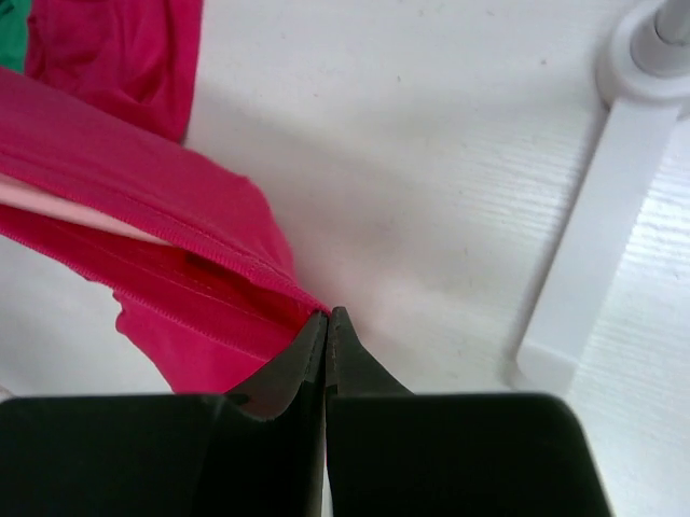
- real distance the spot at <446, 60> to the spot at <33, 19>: 37.4 cm.
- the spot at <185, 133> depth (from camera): 34.0 cm.
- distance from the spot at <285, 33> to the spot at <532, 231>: 22.4 cm.
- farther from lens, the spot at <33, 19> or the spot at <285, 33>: The spot at <33, 19>.
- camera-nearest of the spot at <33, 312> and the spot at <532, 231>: The spot at <532, 231>.
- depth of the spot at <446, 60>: 26.9 cm.
